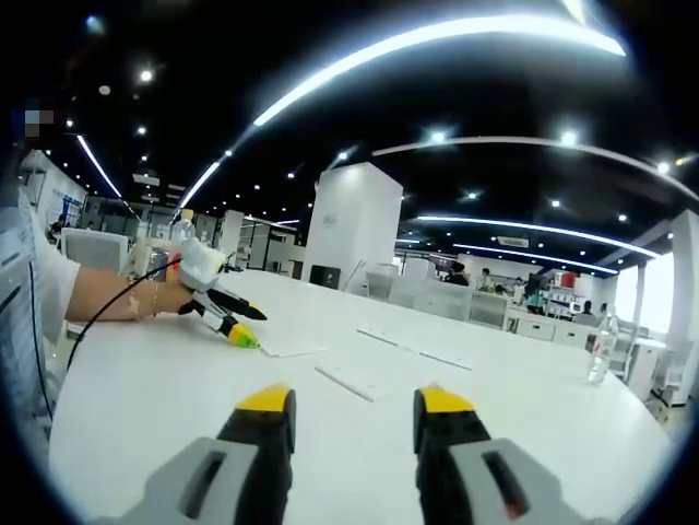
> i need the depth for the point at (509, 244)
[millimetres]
4983
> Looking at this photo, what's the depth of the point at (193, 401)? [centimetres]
16.1
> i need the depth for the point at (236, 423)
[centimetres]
6.7
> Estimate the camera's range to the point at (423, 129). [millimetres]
2391
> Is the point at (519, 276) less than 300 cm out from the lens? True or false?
false
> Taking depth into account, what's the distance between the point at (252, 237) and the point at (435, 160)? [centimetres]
442.3
